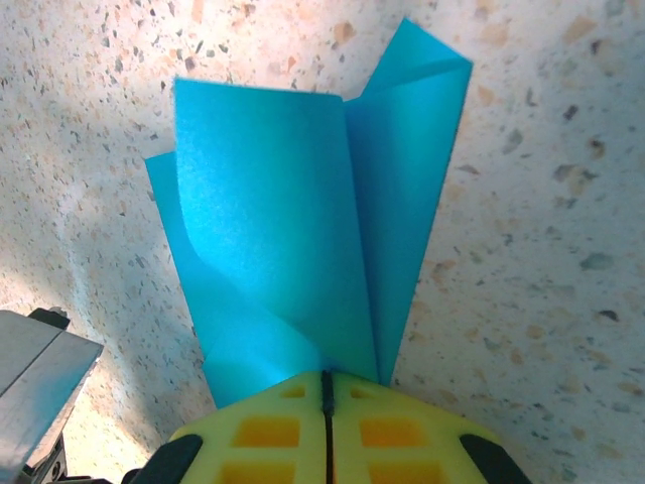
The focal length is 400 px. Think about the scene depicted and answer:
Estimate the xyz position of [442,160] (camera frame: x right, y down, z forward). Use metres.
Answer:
(0.019, -0.013, 0.062)

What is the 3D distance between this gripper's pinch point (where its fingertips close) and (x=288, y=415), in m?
0.025

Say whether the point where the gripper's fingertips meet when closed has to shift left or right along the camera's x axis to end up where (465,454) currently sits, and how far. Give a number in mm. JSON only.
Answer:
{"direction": "right", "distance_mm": 19}

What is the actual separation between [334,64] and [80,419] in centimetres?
24.3

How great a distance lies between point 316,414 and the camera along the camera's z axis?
0.070m

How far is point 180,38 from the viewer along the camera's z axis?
0.288 ft

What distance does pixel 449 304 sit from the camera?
70 mm

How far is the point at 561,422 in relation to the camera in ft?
0.213

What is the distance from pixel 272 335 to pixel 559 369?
61 mm

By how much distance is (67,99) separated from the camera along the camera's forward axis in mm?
124

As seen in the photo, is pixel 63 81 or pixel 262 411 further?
pixel 63 81

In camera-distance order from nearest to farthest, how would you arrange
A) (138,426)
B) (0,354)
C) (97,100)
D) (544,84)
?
(544,84), (0,354), (97,100), (138,426)

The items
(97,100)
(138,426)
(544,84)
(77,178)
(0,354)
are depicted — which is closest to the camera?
(544,84)

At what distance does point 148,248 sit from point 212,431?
0.074 metres

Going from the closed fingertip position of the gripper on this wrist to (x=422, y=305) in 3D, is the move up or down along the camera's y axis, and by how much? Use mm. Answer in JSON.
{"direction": "up", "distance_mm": 24}

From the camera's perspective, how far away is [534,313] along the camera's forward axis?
0.062 metres

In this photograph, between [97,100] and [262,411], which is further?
[97,100]

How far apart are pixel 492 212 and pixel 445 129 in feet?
0.048

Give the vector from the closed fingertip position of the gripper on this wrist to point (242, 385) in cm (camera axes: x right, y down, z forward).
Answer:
(-2.5, 0.5, 2.0)

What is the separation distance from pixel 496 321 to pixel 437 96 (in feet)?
0.124

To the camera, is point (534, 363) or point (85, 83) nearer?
point (534, 363)

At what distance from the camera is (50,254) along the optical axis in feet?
0.559

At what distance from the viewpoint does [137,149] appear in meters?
0.110

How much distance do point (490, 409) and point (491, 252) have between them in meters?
0.030

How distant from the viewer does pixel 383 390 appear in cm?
7.8

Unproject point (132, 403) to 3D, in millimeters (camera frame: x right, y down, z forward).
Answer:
(-82, 68, 168)

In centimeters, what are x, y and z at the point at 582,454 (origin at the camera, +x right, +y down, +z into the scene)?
(4.3, 3.4, 6.5)
